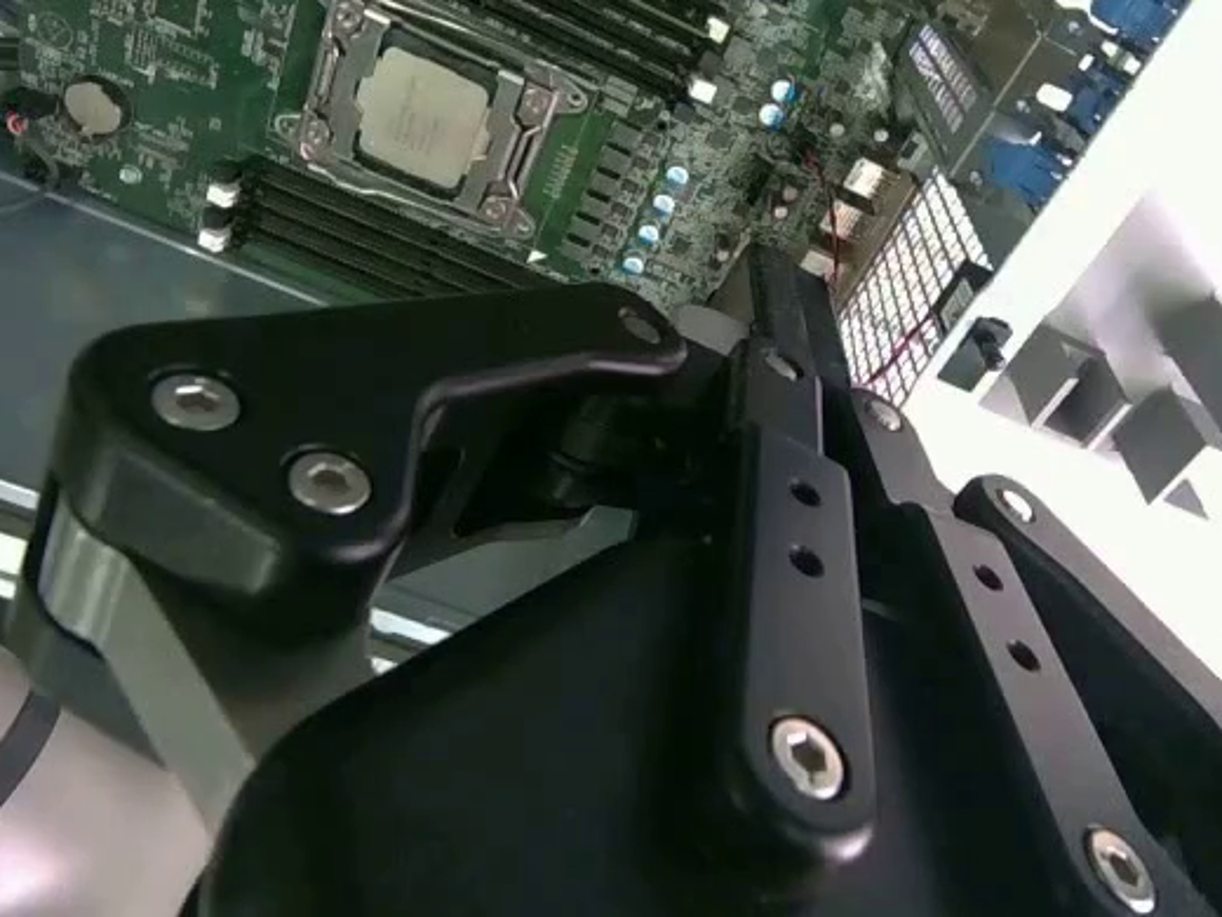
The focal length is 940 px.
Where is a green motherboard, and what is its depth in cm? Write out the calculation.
Position in the image: (386, 45)
Edge pixels: (22, 51), (896, 51)
Size in pixels = 896 − 22 = 874 px
Actual size ≈ 31.6 cm
Depth = focal length × actual size / size in pixels = 940 × 31.6 / 874 = 34.0 cm
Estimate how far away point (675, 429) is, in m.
0.117
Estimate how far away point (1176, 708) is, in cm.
9.6
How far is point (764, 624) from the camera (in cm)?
7.5
